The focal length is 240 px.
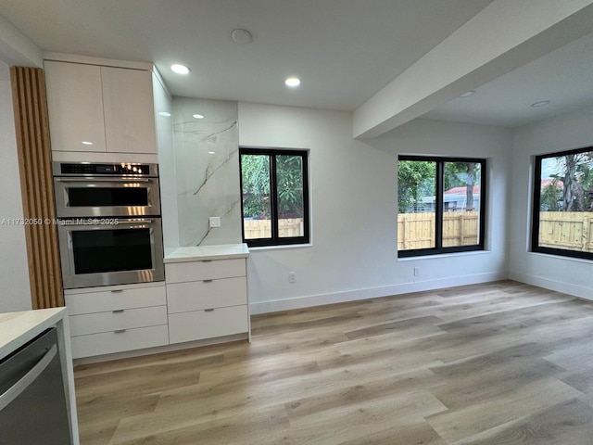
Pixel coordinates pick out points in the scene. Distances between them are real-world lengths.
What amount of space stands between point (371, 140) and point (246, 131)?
171 cm

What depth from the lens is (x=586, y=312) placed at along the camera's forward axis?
2881 millimetres

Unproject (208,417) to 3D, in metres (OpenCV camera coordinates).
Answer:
(-0.57, 1.26, 1.56)

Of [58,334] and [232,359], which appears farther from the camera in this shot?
[232,359]

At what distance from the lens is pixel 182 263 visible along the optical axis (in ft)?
7.29

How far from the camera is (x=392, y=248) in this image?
356 centimetres

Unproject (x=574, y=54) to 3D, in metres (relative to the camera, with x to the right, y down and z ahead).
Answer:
(2.31, -1.39, 2.00)

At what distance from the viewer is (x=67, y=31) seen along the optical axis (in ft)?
5.58

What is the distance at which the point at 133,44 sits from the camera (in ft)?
6.10

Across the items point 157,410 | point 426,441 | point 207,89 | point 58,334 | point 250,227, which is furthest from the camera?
point 250,227

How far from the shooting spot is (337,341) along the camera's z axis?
241 centimetres

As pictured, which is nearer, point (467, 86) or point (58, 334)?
point (58, 334)

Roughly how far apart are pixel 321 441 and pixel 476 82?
2.65 metres

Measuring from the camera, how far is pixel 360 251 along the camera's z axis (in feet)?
11.3

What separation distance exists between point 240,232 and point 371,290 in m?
2.04

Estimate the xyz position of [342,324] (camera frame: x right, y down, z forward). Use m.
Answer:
(0.52, 1.16, 2.75)

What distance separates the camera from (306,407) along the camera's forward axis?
163 centimetres

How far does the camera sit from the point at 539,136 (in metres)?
3.69

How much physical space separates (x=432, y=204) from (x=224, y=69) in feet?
11.4

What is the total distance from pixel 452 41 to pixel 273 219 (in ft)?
7.92

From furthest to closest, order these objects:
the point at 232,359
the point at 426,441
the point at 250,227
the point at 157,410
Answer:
the point at 250,227, the point at 232,359, the point at 157,410, the point at 426,441

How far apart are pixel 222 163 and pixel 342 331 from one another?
2.33m
